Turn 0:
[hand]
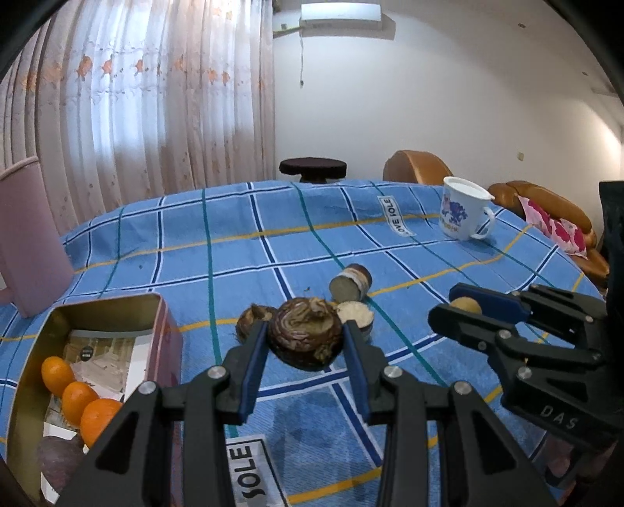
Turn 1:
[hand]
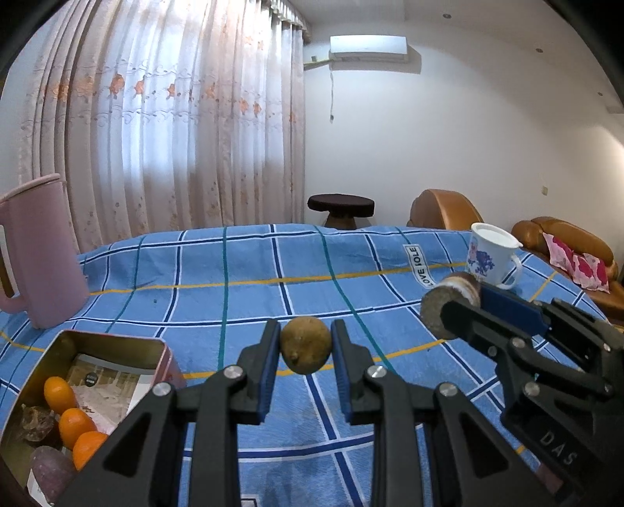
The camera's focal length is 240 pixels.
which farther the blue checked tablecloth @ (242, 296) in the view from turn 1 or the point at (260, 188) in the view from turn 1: the point at (260, 188) in the view from turn 1
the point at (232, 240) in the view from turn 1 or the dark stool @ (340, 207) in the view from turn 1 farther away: the dark stool @ (340, 207) in the view from turn 1
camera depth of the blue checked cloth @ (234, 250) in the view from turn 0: 0.31 metres
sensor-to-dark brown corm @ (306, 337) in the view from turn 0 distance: 0.10 metres
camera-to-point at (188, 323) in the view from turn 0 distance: 0.20 metres
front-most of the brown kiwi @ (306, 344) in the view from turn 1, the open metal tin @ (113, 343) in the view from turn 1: the brown kiwi
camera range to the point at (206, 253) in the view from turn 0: 0.30 metres
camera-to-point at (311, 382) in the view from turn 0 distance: 0.16 metres
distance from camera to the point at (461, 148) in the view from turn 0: 1.94 metres
